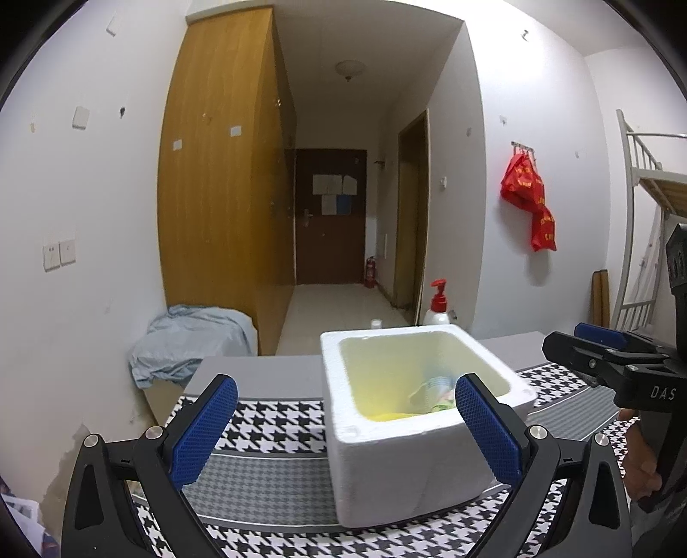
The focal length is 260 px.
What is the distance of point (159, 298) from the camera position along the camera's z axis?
125.8 cm

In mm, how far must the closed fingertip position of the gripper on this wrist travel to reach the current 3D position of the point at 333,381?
95

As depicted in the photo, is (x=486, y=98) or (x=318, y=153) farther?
(x=318, y=153)

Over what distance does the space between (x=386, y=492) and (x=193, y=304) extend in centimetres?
150.8

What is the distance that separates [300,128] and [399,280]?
264.4cm

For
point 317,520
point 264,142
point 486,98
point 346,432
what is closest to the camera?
point 346,432

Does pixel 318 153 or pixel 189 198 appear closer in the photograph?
pixel 189 198

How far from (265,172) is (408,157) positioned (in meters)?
1.680

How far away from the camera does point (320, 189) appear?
3.585 metres

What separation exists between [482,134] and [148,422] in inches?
94.97

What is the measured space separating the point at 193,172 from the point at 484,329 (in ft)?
6.327

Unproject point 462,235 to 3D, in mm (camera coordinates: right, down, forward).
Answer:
(750, -408, 1542)

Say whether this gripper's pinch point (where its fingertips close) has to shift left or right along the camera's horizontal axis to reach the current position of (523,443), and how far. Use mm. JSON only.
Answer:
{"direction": "right", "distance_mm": 55}

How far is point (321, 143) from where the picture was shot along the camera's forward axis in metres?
3.372

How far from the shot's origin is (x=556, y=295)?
4.860 ft

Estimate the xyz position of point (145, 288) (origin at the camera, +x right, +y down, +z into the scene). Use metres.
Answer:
(-1.058, -0.056, 1.110)

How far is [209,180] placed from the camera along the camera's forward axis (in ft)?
3.818

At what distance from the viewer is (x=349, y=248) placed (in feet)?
12.770

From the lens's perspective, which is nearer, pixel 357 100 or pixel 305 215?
pixel 357 100

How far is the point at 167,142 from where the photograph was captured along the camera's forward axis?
1047 mm

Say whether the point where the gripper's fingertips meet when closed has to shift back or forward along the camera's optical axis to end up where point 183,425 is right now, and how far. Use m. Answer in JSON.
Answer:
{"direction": "back", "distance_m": 0.061}

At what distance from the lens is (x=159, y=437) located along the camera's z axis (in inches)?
2.38

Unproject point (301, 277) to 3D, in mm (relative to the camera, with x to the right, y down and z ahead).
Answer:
(-664, -320, 3937)

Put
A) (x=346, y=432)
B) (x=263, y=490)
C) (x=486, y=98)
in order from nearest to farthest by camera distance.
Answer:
(x=346, y=432)
(x=263, y=490)
(x=486, y=98)

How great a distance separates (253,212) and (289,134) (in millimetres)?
1918

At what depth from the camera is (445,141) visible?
62.50 inches

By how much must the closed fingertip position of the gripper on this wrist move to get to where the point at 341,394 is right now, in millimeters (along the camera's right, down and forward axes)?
(-3, 41, 69)
